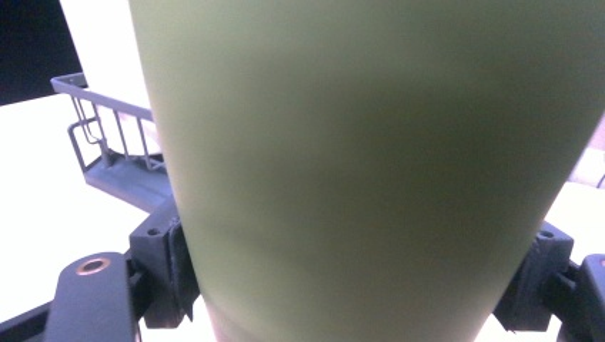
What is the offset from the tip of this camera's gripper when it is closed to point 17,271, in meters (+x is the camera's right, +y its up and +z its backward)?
(-0.211, -0.065, -0.107)

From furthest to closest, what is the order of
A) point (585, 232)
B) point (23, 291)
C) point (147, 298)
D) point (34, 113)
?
point (34, 113)
point (585, 232)
point (23, 291)
point (147, 298)

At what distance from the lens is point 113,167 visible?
0.306 meters

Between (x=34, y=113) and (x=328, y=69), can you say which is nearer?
(x=328, y=69)

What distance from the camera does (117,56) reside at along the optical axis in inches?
8.88

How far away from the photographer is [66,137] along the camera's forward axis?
39.2 centimetres

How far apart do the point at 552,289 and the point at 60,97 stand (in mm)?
647

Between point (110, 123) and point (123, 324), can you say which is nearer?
point (123, 324)

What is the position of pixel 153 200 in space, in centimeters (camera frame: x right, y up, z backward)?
(-13.0, -2.6, -27.1)

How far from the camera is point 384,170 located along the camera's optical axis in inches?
1.60

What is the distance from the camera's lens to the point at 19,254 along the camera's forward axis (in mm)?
233

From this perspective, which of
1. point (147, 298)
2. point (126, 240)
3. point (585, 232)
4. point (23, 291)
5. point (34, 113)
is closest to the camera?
point (147, 298)

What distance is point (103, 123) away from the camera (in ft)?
0.857

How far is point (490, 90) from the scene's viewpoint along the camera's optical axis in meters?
0.035

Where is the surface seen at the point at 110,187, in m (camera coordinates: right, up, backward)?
(-0.181, -0.016, -0.291)

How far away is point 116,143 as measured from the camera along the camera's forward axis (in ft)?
0.873

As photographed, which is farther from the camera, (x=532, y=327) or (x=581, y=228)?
(x=581, y=228)

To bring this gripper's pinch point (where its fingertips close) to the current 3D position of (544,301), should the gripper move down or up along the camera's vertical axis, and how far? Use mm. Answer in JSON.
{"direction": "down", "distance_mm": 23}

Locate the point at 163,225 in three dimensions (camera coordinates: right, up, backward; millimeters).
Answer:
(-31, -13, -70)

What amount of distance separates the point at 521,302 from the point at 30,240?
12.56 inches

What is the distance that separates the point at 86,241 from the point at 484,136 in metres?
0.292

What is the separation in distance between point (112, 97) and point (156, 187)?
3.42 inches

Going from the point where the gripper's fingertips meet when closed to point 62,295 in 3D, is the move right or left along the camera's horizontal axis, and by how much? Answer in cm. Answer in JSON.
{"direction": "left", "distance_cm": 5.1}

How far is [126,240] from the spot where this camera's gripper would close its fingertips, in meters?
0.210

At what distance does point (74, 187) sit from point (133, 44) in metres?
0.170

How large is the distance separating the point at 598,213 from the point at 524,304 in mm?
355

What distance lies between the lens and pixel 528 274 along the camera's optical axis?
67 mm
